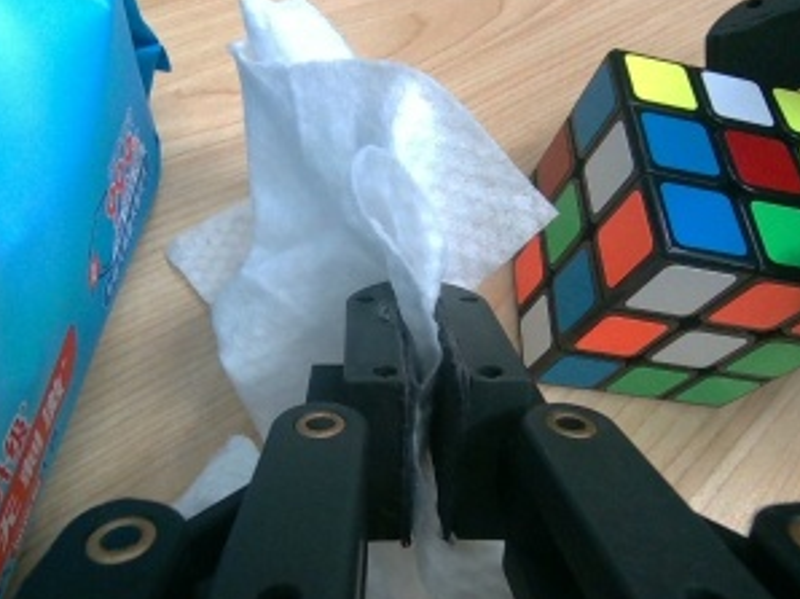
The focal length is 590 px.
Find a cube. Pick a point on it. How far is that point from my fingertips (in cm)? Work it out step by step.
Where the fingertips would meet: at (406, 353), depth ≈ 11.4 cm
Cube: at (702, 175), depth ≈ 10.9 cm
Ahead = object depth - fingertip depth = 10.9 - 11.4 = -0.5 cm
Right of the fingertips ≈ 5.5 cm
Down from the fingertips ≈ -3.4 cm
Straight-line distance = sqrt(ahead^2 + right^2 + down^2) = sqrt((-0.5)^2 + 5.5^2 + (-3.4)^2) = 6.5 cm
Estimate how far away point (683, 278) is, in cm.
10.3
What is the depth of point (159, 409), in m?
0.126
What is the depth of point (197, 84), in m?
0.176
